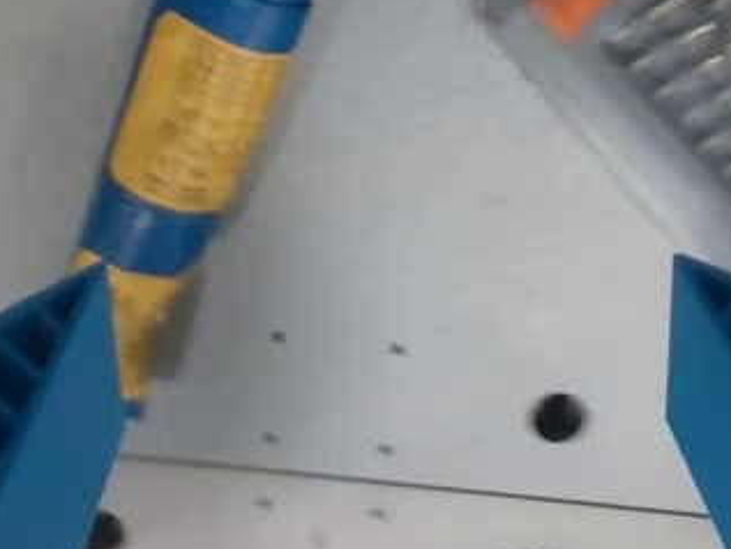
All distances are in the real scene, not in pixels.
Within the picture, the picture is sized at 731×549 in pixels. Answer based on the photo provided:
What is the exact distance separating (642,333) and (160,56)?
168 mm

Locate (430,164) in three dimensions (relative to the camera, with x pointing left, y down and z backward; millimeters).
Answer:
(-18, -31, -397)

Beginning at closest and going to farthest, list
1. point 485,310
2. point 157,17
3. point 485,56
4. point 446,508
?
point 157,17 → point 485,56 → point 485,310 → point 446,508

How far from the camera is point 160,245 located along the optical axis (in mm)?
374

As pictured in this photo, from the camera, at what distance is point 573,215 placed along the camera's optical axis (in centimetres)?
40.3

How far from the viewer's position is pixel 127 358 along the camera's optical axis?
39.5 cm

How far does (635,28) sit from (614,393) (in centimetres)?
12.4

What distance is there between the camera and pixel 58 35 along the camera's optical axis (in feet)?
1.254

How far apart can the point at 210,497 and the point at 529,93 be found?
16.9 cm

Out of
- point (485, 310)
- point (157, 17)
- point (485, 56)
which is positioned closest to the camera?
point (157, 17)

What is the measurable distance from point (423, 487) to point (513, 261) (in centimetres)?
8.7

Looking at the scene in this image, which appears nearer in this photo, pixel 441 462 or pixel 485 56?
pixel 485 56

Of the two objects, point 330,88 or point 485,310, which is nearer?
point 330,88

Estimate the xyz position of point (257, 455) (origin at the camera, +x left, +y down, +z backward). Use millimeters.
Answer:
(35, 58, -445)

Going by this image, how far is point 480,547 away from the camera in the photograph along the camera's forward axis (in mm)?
460

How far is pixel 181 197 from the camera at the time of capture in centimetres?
36.7

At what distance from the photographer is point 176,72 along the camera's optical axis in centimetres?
35.2

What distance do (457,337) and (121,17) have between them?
0.137m

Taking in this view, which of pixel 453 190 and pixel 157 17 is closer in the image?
pixel 157 17

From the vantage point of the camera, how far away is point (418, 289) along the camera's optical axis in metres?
0.416

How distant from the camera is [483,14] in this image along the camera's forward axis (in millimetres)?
364

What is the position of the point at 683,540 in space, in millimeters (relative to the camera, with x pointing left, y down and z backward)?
(-105, 88, -457)
